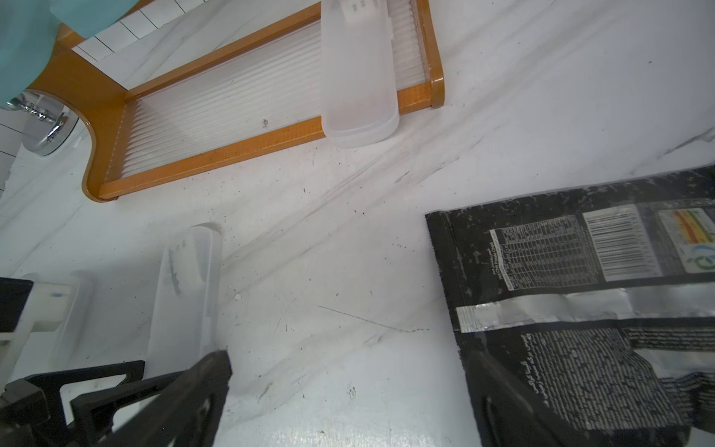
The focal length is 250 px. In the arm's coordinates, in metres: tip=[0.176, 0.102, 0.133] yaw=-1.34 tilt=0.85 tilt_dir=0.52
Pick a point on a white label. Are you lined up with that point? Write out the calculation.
White label: pixel (619, 236)
Spot straight below the gripper: (398, 341)
Offset right in the image ≈ 0.151 m
Offset up in the image ≈ 0.065 m
Image right, in the arm's axes = (cos(yaw), sin(yaw)) = (cos(-1.34), sin(-1.34)) = (0.229, -0.973)
Image up, in the arm's axes = (-sin(yaw), cos(yaw)) = (0.973, 0.229)
Move = offset right × image right + offset up × image up = 0.151 × (0.229, -0.973) + 0.065 × (0.973, 0.229) = (0.098, -0.132) m
Goal = tip + move = (0.176, 0.102) + (0.098, -0.132) = (0.274, -0.030) m
Distance to move = √(0.098² + (-0.132)²) = 0.164 m
Lined up (within 0.02 m)? 0.164 ≥ 0.02, so no
